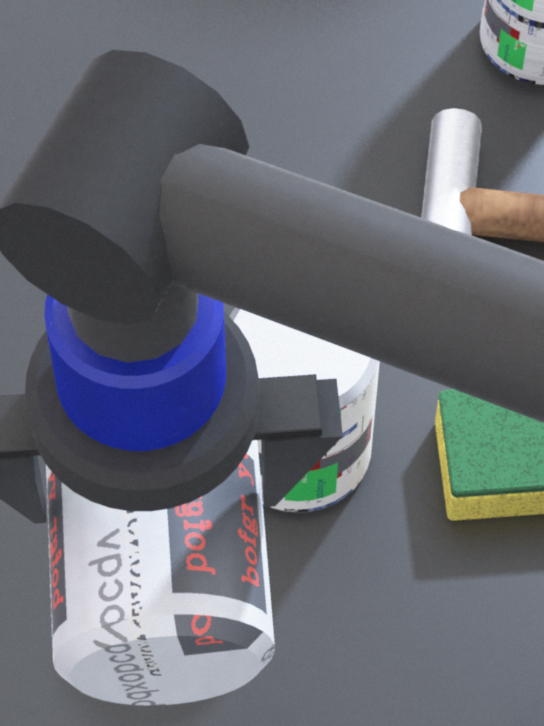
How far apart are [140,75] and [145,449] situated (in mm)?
153

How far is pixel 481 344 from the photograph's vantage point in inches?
24.72

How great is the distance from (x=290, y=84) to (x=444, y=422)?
0.24m

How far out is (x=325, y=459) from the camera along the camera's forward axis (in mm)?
1080

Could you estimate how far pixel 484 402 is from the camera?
1.12 meters

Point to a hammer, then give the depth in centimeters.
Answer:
(460, 191), 119.3 centimeters

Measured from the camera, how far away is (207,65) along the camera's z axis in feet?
4.14

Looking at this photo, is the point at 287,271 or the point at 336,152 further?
the point at 336,152

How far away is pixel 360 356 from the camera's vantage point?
3.439ft

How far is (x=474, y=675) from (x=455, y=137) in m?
0.29

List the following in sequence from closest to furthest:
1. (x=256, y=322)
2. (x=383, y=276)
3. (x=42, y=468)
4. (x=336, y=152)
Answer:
(x=383, y=276)
(x=256, y=322)
(x=42, y=468)
(x=336, y=152)

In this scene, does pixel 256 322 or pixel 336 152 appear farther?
pixel 336 152

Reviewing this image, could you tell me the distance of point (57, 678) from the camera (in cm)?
108.8

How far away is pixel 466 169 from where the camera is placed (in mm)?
1201

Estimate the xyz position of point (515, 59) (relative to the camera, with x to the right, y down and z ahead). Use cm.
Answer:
(13.2, -16.5, 123.8)

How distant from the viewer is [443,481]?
113.6 centimetres

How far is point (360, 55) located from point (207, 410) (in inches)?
21.12

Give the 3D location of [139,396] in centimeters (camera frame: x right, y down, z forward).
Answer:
(-4.3, 1.1, 73.5)
